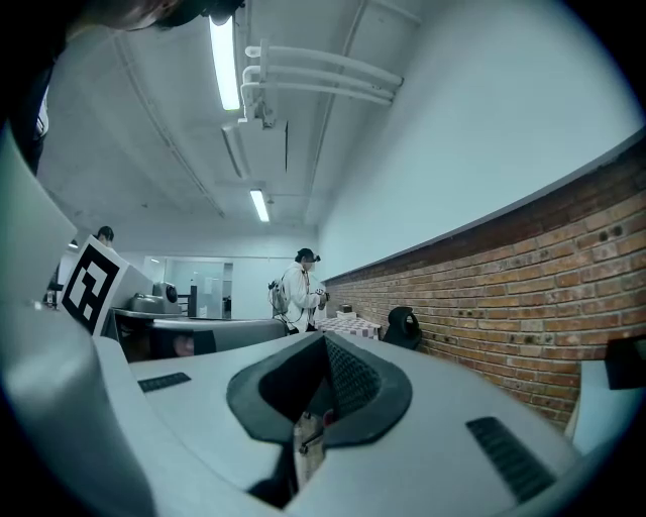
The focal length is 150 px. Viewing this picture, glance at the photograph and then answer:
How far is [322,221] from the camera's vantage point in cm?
388.4

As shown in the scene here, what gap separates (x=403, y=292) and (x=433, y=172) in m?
0.95

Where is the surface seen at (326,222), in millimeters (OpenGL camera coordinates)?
(48, 780, -3424)

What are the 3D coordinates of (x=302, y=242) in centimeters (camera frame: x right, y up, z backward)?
(-63.6, 39.8, -432.0)

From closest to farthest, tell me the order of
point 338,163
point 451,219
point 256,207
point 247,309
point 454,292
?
point 451,219 < point 454,292 < point 338,163 < point 256,207 < point 247,309

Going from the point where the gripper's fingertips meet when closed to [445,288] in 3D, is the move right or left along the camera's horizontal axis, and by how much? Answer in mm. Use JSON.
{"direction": "right", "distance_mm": 777}

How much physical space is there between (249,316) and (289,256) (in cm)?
191.3

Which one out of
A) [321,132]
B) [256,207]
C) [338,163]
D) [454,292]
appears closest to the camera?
[454,292]

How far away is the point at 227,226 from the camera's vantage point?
391.7 centimetres

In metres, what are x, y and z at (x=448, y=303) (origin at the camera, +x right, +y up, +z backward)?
(0.777, -0.293, -0.774)

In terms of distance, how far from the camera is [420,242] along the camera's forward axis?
2.914ft

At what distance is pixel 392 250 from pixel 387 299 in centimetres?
53.9

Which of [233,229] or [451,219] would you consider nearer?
[451,219]

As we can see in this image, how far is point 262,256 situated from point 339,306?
8.936ft

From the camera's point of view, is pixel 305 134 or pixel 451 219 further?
pixel 305 134

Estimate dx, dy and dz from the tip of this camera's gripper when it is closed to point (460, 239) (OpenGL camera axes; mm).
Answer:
(804, 152, -604)

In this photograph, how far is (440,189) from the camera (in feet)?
2.31

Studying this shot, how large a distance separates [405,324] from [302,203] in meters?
3.27

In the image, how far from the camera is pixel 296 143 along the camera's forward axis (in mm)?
1938

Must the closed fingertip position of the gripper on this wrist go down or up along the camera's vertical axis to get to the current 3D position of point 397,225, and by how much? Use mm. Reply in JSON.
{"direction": "up", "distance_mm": 297}

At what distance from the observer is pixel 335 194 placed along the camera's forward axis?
2.73m

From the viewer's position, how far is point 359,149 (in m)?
1.68

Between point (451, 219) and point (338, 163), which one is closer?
point (451, 219)

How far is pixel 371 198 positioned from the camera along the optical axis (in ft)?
4.86

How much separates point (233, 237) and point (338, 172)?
130.03 inches

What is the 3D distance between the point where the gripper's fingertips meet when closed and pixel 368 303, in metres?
1.83

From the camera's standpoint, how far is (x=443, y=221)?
2.327ft
